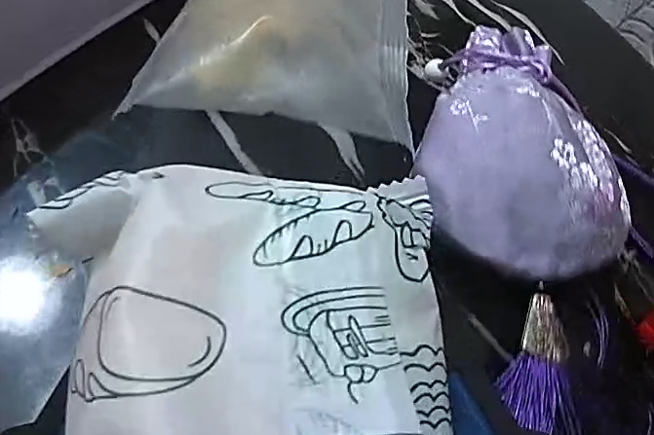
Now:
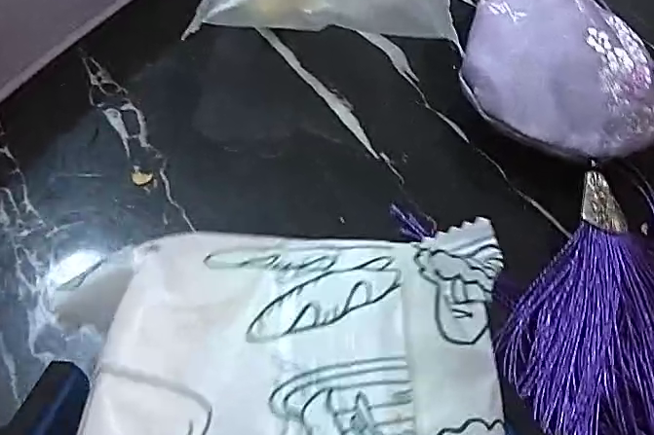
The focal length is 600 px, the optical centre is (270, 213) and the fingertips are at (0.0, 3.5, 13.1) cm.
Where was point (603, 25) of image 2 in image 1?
[570, 134]
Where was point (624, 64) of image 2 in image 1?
[587, 182]
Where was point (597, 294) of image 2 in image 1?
[534, 421]
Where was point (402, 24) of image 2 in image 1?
[353, 120]
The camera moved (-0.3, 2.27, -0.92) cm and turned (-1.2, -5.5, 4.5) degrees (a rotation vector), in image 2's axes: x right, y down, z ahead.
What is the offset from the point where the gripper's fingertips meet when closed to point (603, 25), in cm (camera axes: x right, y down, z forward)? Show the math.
In image 1: (570, 134)
Lens distortion: too large to triangulate
Depth ≈ 14.4 cm
Right of the camera ≈ 9.4 cm
Down from the camera ≈ -5.3 cm
Offset = (right, down, depth) - fingertips = (9.4, -5.3, 14.4) - (0.0, 3.5, 13.1) = (9.4, -8.8, 1.3) cm
Between the fingers? no
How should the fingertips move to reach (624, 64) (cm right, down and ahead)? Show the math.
In image 1: (587, 182)
Lens distortion: too large to triangulate
Depth ≈ 13.8 cm
Right of the camera ≈ 9.6 cm
Down from the camera ≈ -4.0 cm
Offset = (right, down, depth) - fingertips = (9.6, -4.0, 13.8) - (0.0, 3.5, 13.1) = (9.6, -7.5, 0.7) cm
Between the fingers? no
